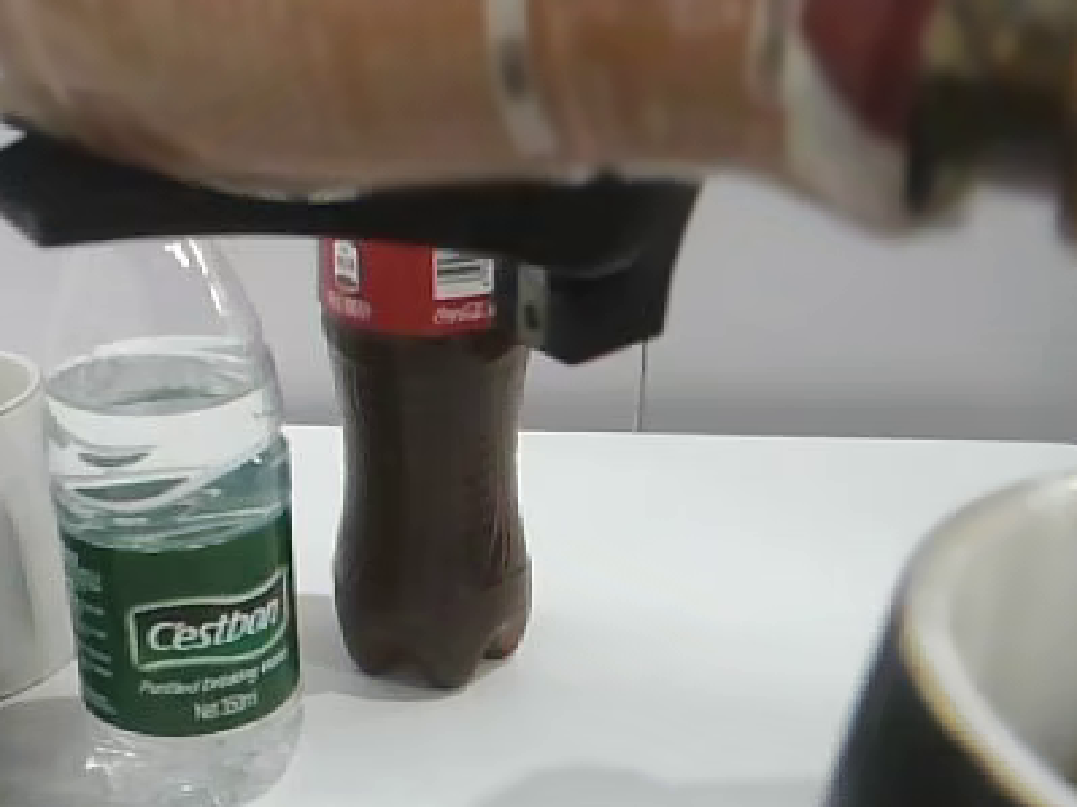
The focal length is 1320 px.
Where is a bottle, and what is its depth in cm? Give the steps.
Location: (166, 403)
Opposite edges: (64, 538), (290, 518)
Span in pixels = √((290 - 64)² + (538 - 518)²) = 227 px
Real span ≈ 5.5 cm
Depth = focal length × real span / span in pixels = 1320 × 5.5 / 227 = 32.0 cm
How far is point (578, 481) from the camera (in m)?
0.534
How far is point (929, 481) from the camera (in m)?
0.528
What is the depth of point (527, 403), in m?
0.609
